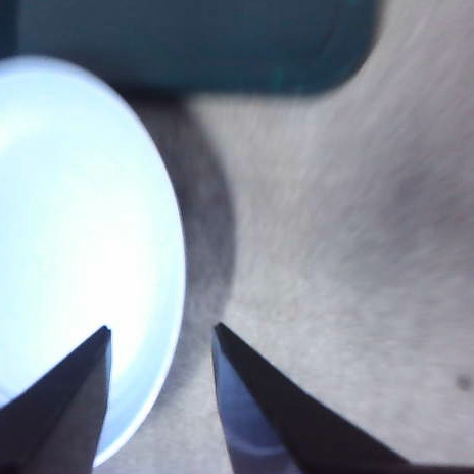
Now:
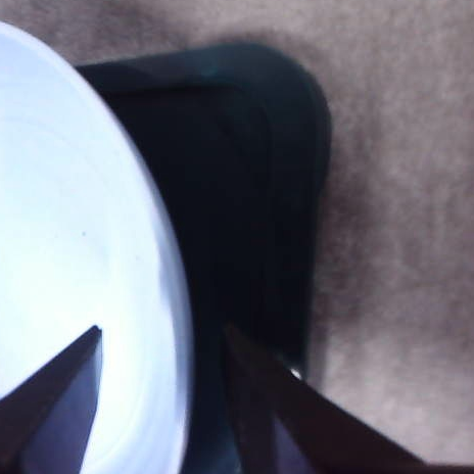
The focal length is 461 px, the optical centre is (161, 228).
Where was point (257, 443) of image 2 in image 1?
on the gripper
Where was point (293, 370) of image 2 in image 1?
on the gripper
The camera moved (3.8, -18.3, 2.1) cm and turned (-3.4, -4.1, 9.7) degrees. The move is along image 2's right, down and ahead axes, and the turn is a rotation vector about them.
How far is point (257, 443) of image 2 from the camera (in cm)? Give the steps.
In image 1: it moves with the camera, so can't triangulate
Estimated depth ≈ 9.3 cm
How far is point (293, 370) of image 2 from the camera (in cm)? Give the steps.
In image 1: it moves with the camera, so can't triangulate
Estimated depth ≈ 12.6 cm
